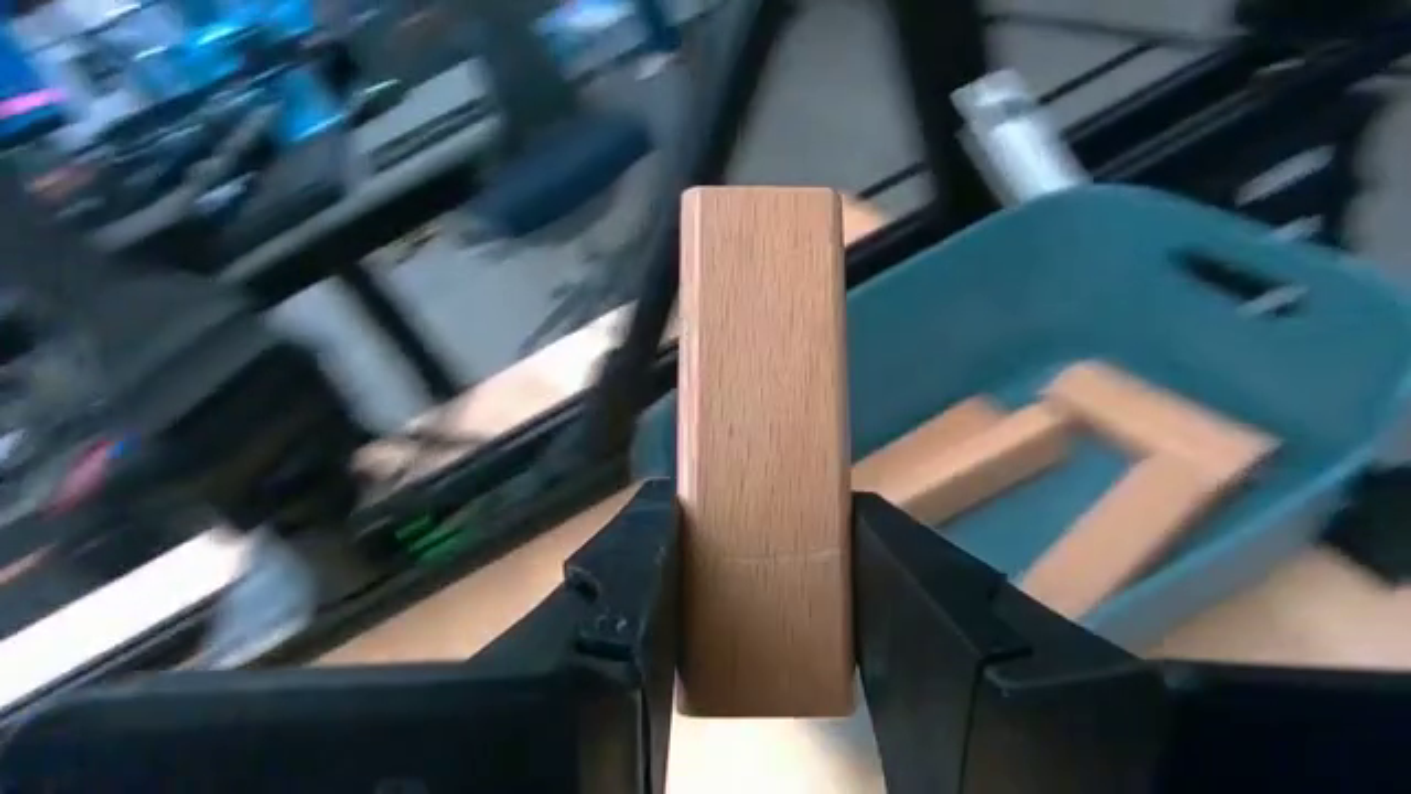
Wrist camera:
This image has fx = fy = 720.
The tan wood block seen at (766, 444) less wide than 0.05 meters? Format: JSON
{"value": true}
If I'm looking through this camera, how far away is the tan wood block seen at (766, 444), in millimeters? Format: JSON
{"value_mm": 96}
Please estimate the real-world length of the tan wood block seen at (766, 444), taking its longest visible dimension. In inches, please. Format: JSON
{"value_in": 2.9}
